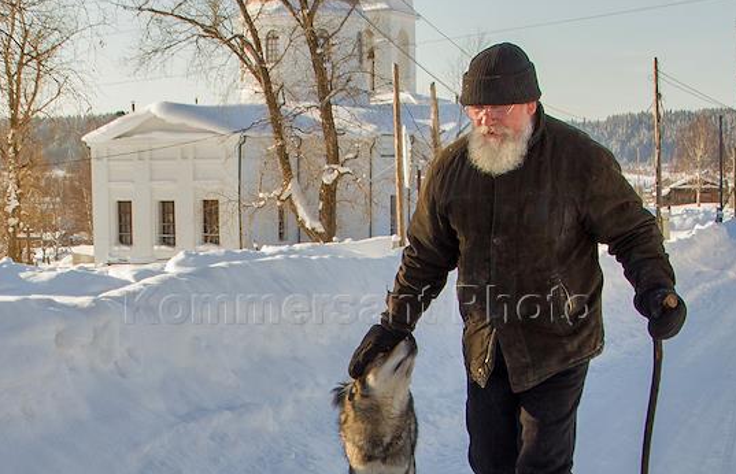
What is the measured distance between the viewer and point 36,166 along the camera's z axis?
111ft

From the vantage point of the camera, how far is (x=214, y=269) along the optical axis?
829 centimetres

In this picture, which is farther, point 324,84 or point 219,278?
point 324,84

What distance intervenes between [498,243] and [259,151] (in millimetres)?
40414

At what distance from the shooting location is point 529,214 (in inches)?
147

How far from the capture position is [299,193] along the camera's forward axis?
28532 mm

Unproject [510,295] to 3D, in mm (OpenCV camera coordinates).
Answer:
(597, 247, 3730)

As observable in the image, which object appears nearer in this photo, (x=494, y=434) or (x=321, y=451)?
(x=494, y=434)

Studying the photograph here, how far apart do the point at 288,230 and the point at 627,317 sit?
31.1m

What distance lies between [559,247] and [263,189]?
39223mm

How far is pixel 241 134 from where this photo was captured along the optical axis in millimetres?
41281

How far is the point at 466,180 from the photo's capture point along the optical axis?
3909 millimetres

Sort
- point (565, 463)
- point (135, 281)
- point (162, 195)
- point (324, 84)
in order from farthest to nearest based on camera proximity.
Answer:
point (162, 195) > point (324, 84) > point (135, 281) > point (565, 463)

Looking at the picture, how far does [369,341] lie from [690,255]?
21.2 meters

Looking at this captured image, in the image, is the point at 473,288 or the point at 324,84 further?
the point at 324,84

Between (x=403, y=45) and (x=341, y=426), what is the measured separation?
146ft

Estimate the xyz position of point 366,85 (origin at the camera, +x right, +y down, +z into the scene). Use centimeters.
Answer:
(-7, -745, 4493)

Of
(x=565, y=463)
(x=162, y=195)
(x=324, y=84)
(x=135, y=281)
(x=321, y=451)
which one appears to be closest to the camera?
(x=565, y=463)

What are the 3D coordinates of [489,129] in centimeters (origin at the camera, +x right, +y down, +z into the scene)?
(51, -44, 376)

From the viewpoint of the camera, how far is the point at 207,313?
24.2ft

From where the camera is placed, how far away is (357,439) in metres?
4.27

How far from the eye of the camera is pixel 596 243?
3883 millimetres

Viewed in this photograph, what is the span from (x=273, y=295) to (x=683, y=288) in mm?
12420
